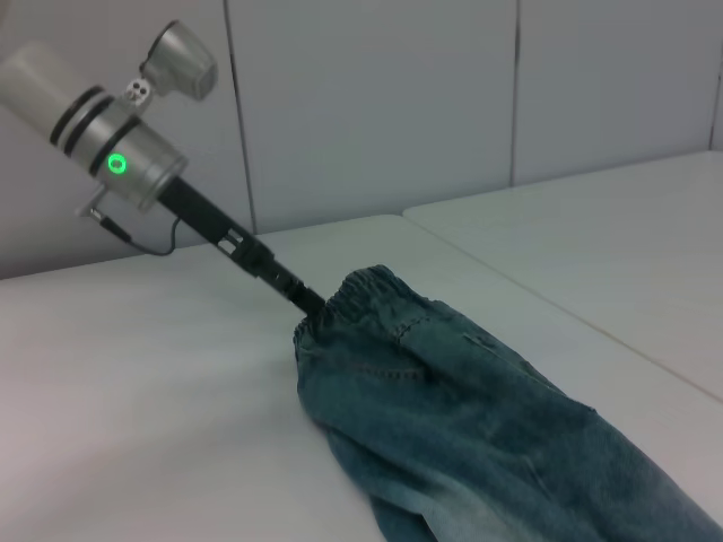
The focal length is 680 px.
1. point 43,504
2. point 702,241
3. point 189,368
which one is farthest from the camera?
point 702,241

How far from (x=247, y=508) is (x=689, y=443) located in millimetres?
268

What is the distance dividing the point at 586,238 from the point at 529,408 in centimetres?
39.2

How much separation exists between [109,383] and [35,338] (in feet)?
0.416

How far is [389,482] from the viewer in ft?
1.280

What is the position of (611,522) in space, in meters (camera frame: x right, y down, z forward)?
(0.123, 0.127, 0.350)

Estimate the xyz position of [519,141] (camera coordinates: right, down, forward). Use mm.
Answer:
(198, -173, 907)

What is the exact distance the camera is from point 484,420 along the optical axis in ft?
1.349

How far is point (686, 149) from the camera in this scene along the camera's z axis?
1015mm

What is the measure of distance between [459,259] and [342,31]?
0.938 ft

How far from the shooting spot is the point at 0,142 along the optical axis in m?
0.692

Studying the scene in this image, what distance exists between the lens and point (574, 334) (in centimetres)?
55.6

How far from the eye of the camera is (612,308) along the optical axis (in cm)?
59.3

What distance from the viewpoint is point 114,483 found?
41.8 centimetres

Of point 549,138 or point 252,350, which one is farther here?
point 549,138

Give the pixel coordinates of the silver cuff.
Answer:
(124, 169)

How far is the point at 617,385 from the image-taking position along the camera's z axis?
1.587 ft

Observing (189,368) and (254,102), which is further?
(254,102)
